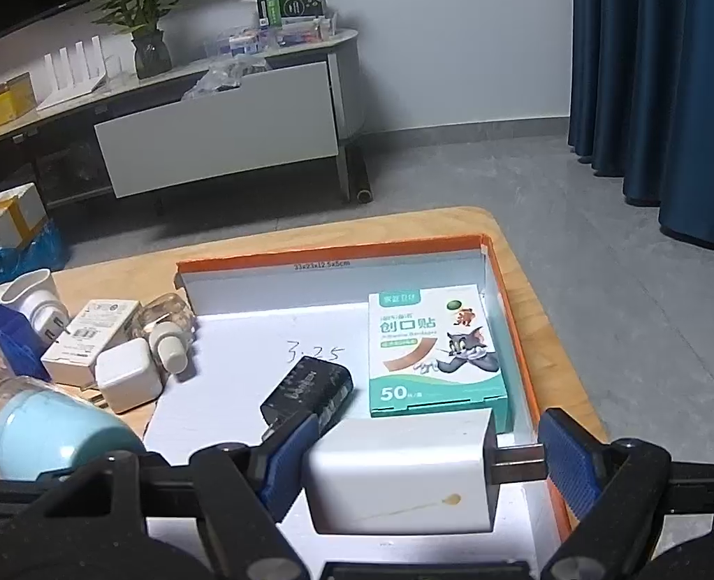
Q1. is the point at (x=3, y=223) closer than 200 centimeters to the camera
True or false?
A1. true

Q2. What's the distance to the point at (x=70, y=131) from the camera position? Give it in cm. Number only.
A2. 123.5

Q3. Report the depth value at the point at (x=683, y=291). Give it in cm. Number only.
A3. 88.0

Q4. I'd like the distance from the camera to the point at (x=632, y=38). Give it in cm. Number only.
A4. 106.8

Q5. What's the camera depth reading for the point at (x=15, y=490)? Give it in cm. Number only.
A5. 9.7

